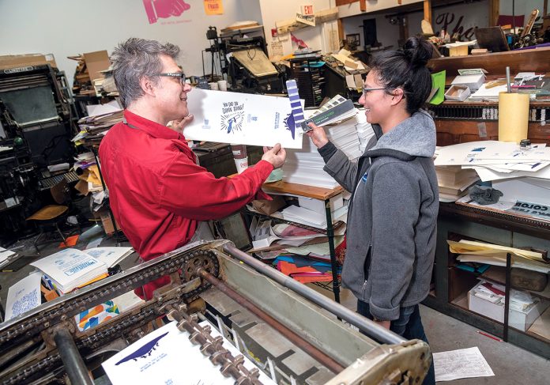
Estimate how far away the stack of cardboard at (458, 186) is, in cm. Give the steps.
Opposite edges: (437, 179), (479, 179)
Real size ≈ 20.7 cm
Size in the image = 479 - 437 = 42 px
Focal length ≈ 390 px
Distance from the camera = focal length × real size / size in the image = 390 × 20.7 / 42 = 192.2 cm
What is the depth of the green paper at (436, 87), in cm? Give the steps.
Opposite edges: (439, 71), (436, 105)
Real size ≈ 15.9 cm
Size in the image = √((439 - 436)² + (105 - 71)²) = 34 px
Distance from the camera = focal length × real size / size in the image = 390 × 15.9 / 34 = 182.4 cm
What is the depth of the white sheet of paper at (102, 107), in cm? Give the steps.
Opposite edges: (87, 111), (119, 105)
Real size ≈ 31.0 cm
Size in the image = √((119 - 87)² + (111 - 105)²) = 33 px
Distance from the camera = focal length × real size / size in the image = 390 × 31.0 / 33 = 366.4 cm
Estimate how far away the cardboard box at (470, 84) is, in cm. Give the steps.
Opposite edges: (451, 83), (484, 82)
Real size ≈ 18.3 cm
Size in the image = √((484 - 451)² + (83 - 82)²) = 33 px
Distance from the camera = focal length × real size / size in the image = 390 × 18.3 / 33 = 216.3 cm
